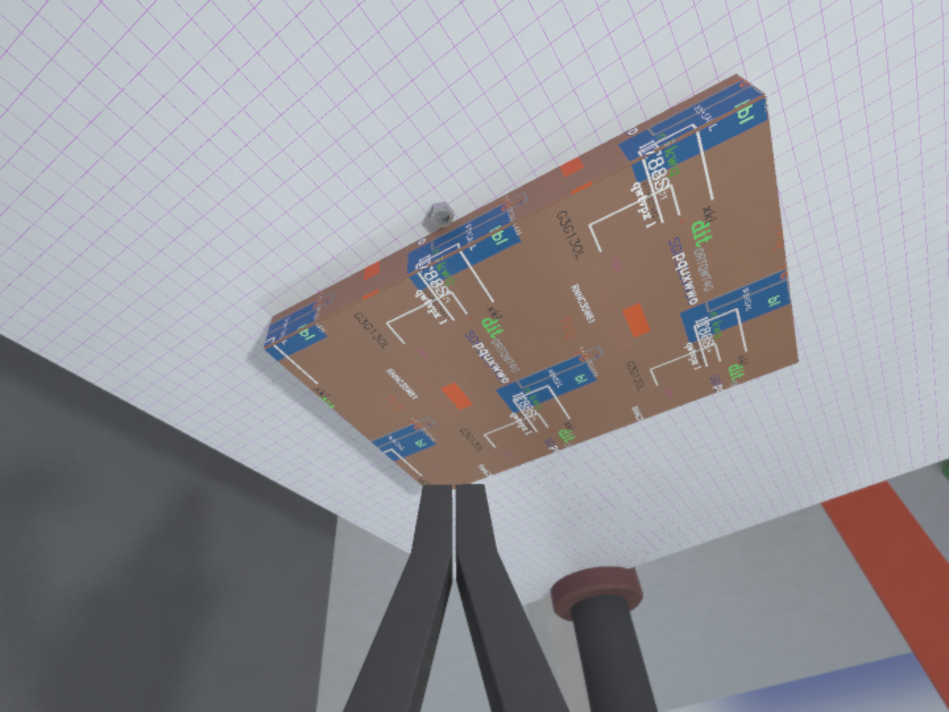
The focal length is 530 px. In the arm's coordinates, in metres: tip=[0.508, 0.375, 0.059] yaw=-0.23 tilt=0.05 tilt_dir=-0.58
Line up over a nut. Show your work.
Nut: at (444, 220)
Where the gripper would land: (435, 222)
Gap right in the image ≈ 0.004 m
Gap up in the image ≈ -0.001 m
Image right, in the arm's axes = (cos(yaw), sin(yaw)) = (cos(-0.23), sin(-0.23)) = (0.974, -0.228)
Image up, in the arm's axes = (-sin(yaw), cos(yaw)) = (0.228, 0.974)
Move = gap right × image right + gap up × image up = 0.004 × (0.974, -0.228) + (-0.001) × (0.228, 0.974) = (0.004, -0.002) m
Target = tip + move = (0.508, 0.375) + (0.004, -0.002) = (0.512, 0.373) m
Distance to move = √(0.004² + (-0.002)²) = 0.004 m
Lined up already (within 0.02 m)? 0.004 < 0.02, so yes
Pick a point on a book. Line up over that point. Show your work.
Book: at (564, 301)
Where the gripper would land: (435, 222)
Gap right in the image ≈ 0.059 m
Gap up in the image ≈ -0.031 m
Image right, in the arm's axes = (cos(yaw), sin(yaw)) = (cos(-0.23), sin(-0.23)) = (0.974, -0.228)
Image up, in the arm's axes = (-sin(yaw), cos(yaw)) = (0.228, 0.974)
Move = gap right × image right + gap up × image up = 0.059 × (0.974, -0.228) + (-0.031) × (0.228, 0.974) = (0.050, -0.044) m
Target = tip + move = (0.508, 0.375) + (0.050, -0.044) = (0.558, 0.331) m
Distance to move = √(0.050² + (-0.044)²) = 0.067 m
Lined up already (within 0.02 m)? 0.067 ≥ 0.02, so no
